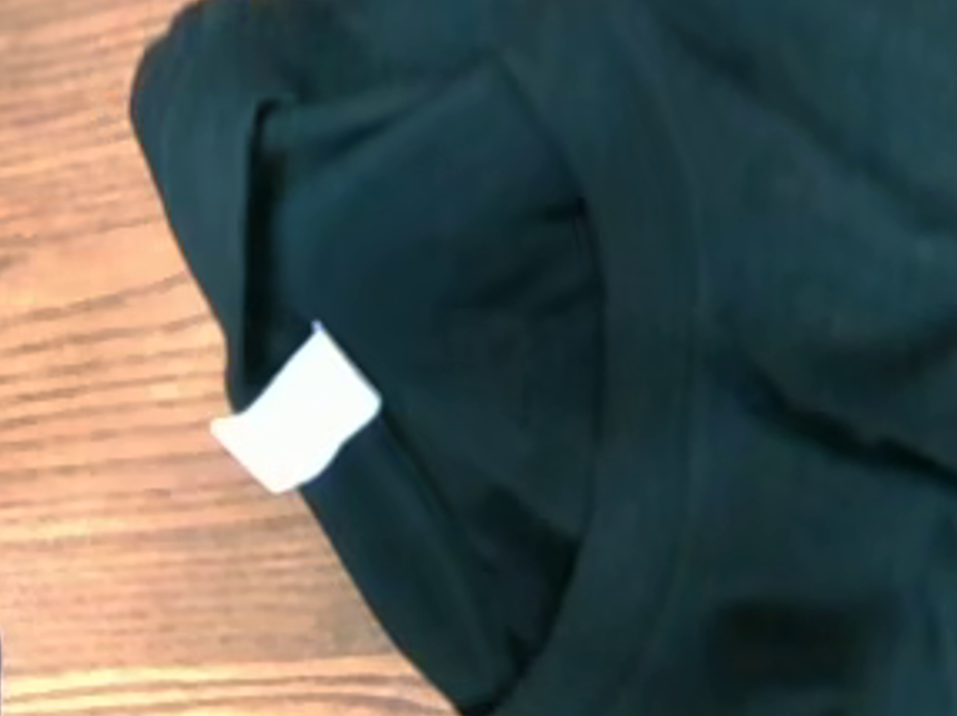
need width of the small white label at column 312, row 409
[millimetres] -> 23 millimetres
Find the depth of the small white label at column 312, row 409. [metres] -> 0.268 metres
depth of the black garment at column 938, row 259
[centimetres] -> 23.3 centimetres
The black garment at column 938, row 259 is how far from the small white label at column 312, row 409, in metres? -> 0.150 metres
